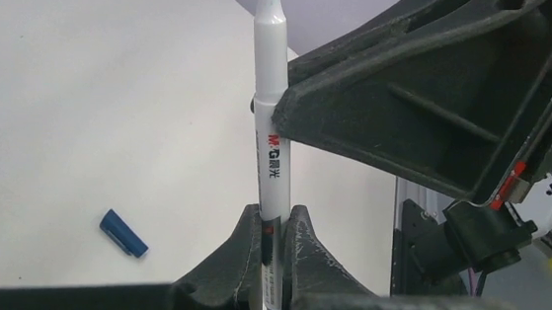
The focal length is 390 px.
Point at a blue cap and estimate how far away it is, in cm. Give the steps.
Position in the image: (112, 224)
Edge pixels: (105, 217), (142, 255)
Size in pixels = √((142 − 105)² + (255 − 217)²) = 53 px
Real size ≈ 3.9 cm
Depth = focal length × real size ÷ size in pixels = 390 × 3.9 ÷ 53 = 28.7 cm
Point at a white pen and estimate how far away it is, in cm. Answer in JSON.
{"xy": [272, 148], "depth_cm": 11.0}
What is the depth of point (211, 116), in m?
0.432
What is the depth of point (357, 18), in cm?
64.0
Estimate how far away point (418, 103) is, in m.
0.119
